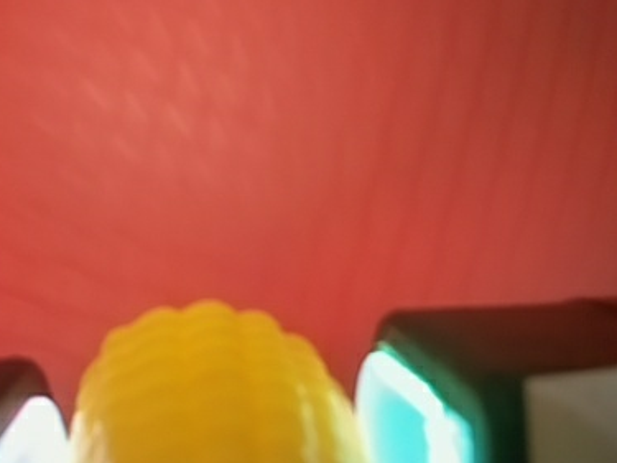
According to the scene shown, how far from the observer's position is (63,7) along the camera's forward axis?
0.331 ft

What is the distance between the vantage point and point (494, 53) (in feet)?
0.394

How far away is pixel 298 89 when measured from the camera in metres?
0.111

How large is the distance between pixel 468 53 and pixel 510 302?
0.053 metres

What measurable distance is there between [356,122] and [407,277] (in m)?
0.033

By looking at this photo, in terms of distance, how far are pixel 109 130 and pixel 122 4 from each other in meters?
0.026

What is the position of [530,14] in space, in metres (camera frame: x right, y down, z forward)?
(0.049, -0.047, 0.122)

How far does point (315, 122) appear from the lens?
0.112 m

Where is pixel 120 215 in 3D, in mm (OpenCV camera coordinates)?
(-37, -3, 104)

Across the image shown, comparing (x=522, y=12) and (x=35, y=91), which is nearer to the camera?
(x=35, y=91)

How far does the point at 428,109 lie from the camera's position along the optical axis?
117 millimetres

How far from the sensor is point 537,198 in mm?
123

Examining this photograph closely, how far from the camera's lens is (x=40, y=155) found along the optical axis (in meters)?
0.101

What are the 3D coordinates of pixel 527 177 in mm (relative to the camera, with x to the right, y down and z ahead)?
(46, -12, 122)

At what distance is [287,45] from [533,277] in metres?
0.071

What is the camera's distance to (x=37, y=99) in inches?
3.95

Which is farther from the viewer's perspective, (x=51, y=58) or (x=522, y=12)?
(x=522, y=12)

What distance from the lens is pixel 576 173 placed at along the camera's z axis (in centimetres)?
12.4

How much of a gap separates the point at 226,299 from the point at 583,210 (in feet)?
0.260

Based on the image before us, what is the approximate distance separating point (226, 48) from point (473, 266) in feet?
0.224
